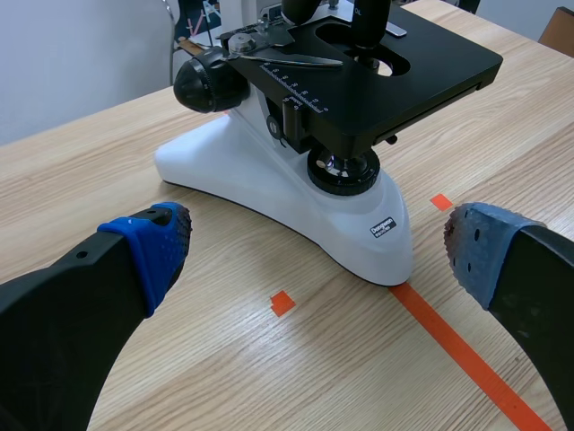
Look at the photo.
[request] Camera-to-objective lens at (368, 27) range in millimetres? Leave out the unit.
[reply] 216
[request] Estimate the distance between the camera and pixel (313, 409). I need it in millimetres. Leave out the unit.
[reply] 267
[request] How far back from the lens is pixel (485, 189) in millimetres? Leave out the unit.
[reply] 402
[request] Depth-wise, which is further back, pixel (500, 395) or pixel (154, 158)?
[reply] pixel (154, 158)
[request] Guess how far pixel (251, 290) is from the lens. I need it in millimetres. Leave out the unit.
[reply] 327
[request] which is deeper pixel (475, 159) or pixel (88, 46)
[reply] pixel (88, 46)
[request] Give me the direct distance from the objective lens at (368, 27) to pixel (500, 395). I need it in millimetres. Leave out the unit.
[reply] 286
